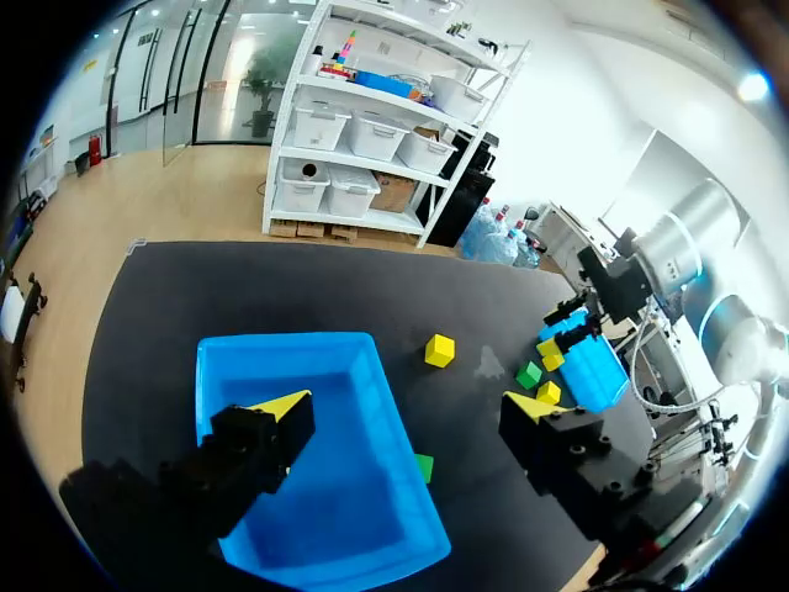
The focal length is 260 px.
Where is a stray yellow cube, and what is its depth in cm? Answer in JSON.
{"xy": [439, 352], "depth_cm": 33.3}
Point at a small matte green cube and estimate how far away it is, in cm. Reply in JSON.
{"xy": [530, 375], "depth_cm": 37.1}
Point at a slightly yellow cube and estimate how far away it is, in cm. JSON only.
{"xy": [549, 394], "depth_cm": 35.9}
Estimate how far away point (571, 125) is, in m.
1.850
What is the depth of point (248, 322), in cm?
27.6
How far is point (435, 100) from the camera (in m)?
1.187
